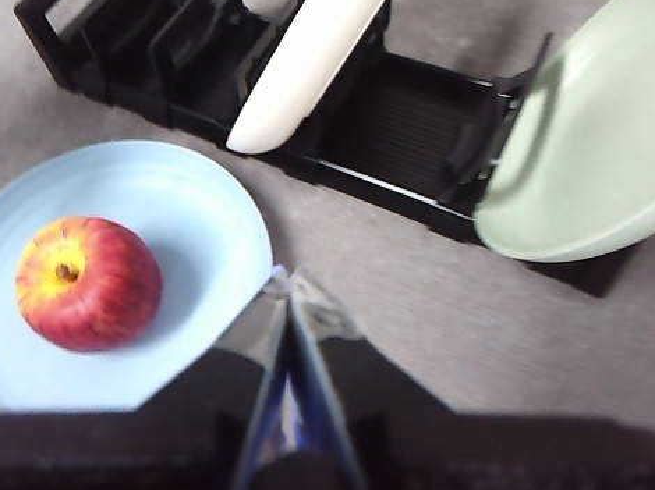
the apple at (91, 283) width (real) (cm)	7.3
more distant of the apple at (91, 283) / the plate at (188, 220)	plate
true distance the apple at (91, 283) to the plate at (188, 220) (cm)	10.0
